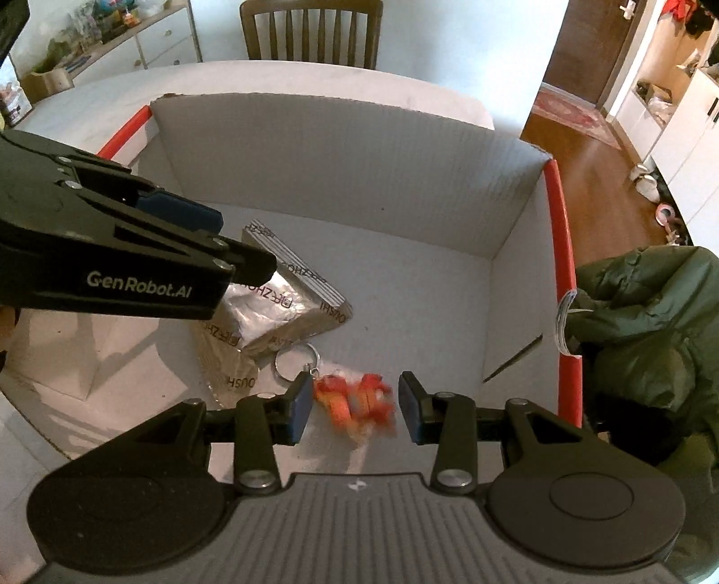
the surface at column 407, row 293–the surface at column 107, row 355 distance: 0.232 m.
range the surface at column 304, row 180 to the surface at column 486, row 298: 0.158 m.
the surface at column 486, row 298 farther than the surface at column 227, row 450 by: 0.055 m.
